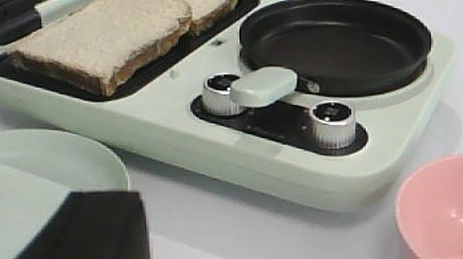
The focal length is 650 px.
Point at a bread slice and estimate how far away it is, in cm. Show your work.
Position in the image: (95, 48)
Opposite edges: (48, 76), (186, 2)
Size in pixels = √((186 − 48)² + (76 − 2)²) = 157 px
Actual size ≈ 13.4 cm
Depth = focal length × actual size / size in pixels = 650 × 13.4 / 157 = 55.5 cm
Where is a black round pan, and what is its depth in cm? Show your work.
Position in the image: (346, 45)
Opposite edges: (242, 47), (430, 47)
Size in pixels = 430 − 242 = 188 px
Actual size ≈ 15.6 cm
Depth = focal length × actual size / size in pixels = 650 × 15.6 / 188 = 53.9 cm
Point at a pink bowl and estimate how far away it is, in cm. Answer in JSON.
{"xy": [435, 203], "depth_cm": 41.9}
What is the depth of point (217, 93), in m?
0.462
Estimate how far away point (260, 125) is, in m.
0.459
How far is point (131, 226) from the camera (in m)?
0.102
